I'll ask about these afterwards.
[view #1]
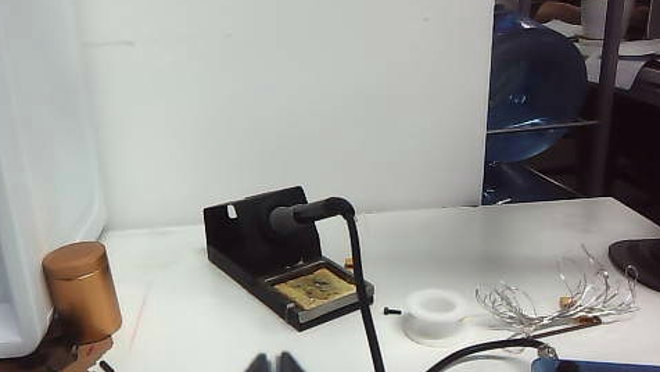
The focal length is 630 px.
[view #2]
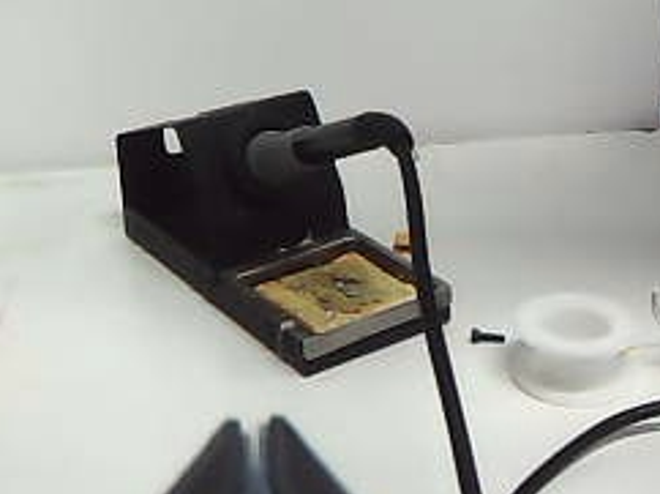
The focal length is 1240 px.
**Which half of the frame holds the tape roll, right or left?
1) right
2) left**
1

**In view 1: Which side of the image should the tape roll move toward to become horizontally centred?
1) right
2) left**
2

